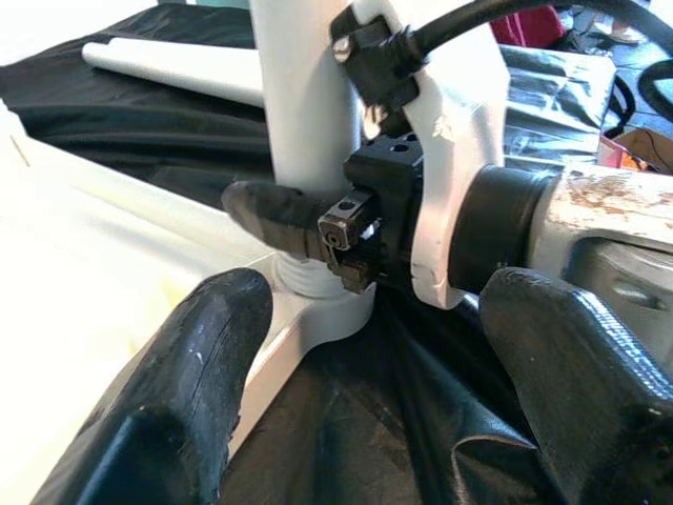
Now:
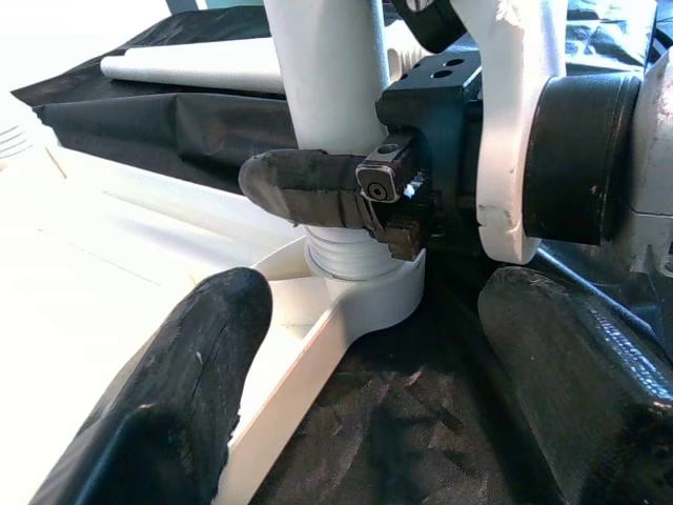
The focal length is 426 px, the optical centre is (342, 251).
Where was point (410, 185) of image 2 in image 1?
[366, 231]
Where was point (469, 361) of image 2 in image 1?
[409, 375]
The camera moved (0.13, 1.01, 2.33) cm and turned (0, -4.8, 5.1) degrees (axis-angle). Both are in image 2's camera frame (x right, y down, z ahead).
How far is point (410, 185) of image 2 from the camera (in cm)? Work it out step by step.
Match in image 1: (366, 231)
Lens distortion: small
With the camera's turn undone = (366, 231) rotated by (0, 4.8, -5.1) degrees = (400, 227)
Disparity in y = 227 - 185 = 42 px
Pixels from centre = 227 - 251 = -24 px
Depth = (focal length * move down - pixels from centre * move ahead) / disparity = (426 * 1.01 - (-24) * 2.33) / 42 = (430.26 - (-55.92)) / 42 = 486.18 / 42 = 11.6 cm
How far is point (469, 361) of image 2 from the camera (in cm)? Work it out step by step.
Match in image 1: (409, 375)
Lens distortion: small
With the camera's turn undone = (409, 375) rotated by (0, 4.8, -5.1) degrees = (457, 369)
Disparity in x = 457 - 469 = -12 px
Pixels from centre = 457 - 342 = 115 px
Depth = (focal length * move right - pixels from centre * move ahead) / disparity = (426 * 0.13 - 115 * 2.33) / (-12) = (55.38 - 267.95) / (-12) = -212.57 / (-12) = 17.7 cm
